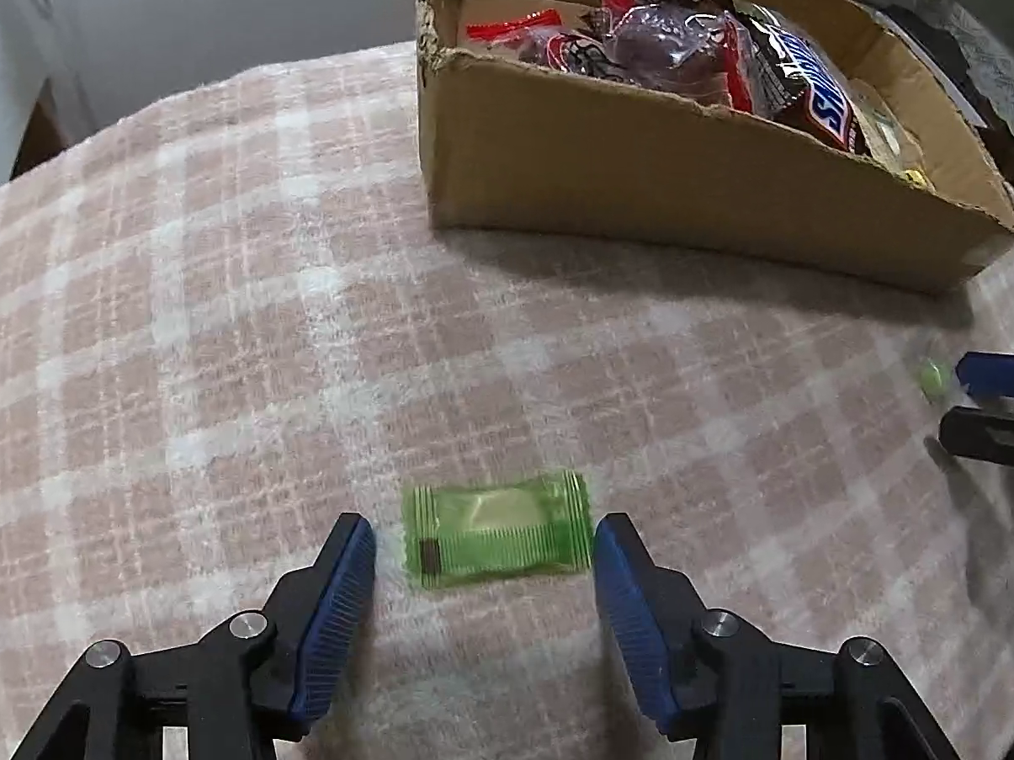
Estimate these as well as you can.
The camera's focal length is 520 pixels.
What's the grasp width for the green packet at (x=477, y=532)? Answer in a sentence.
The real width of the green packet at (x=477, y=532) is roughly 23 mm.
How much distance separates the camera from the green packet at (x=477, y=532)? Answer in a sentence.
Relative to the camera, the green packet at (x=477, y=532) sits at a depth of 121 mm.
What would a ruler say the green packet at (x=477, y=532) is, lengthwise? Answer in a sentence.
Measured along its longest side, the green packet at (x=477, y=532) is about 46 mm.
